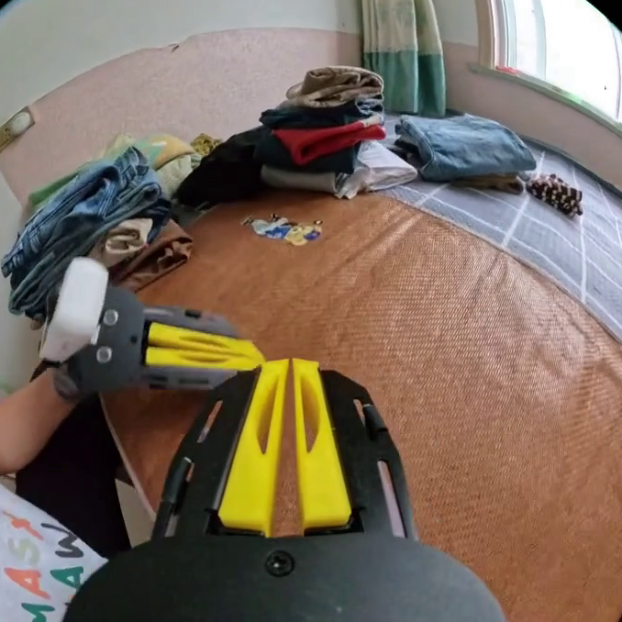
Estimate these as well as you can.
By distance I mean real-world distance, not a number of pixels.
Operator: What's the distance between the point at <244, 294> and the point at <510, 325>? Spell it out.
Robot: Fifty-one centimetres
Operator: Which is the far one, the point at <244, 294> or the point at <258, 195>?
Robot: The point at <258, 195>
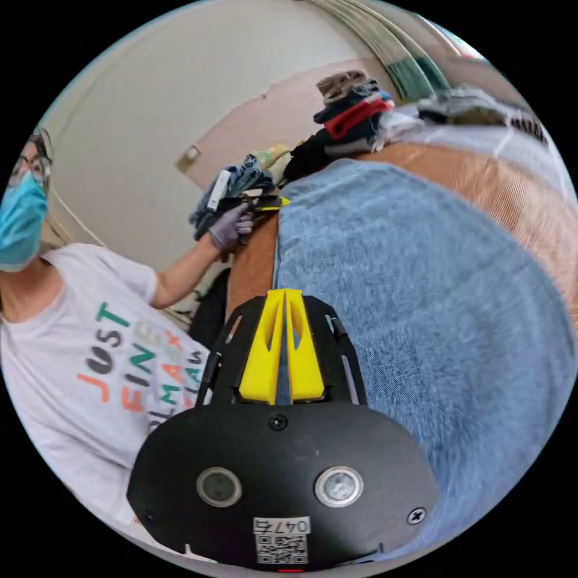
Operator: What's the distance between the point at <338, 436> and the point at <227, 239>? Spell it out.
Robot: Thirty-six centimetres
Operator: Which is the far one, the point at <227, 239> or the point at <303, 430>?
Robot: The point at <227, 239>
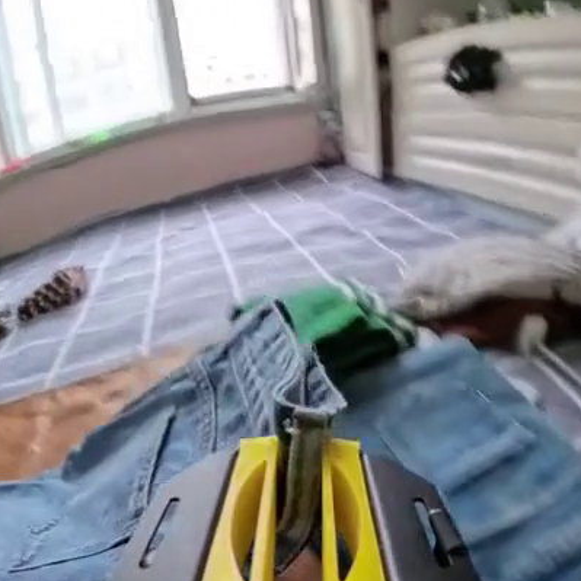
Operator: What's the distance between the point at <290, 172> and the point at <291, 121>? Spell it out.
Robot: Thirty-four centimetres
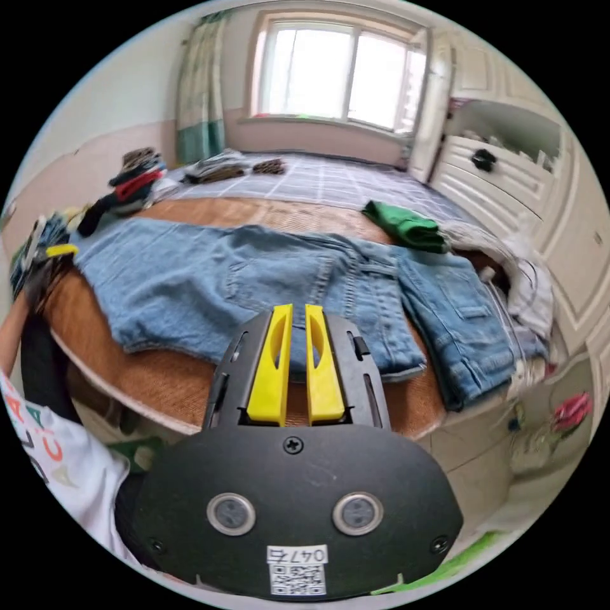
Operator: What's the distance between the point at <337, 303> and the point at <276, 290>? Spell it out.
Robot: Twelve centimetres
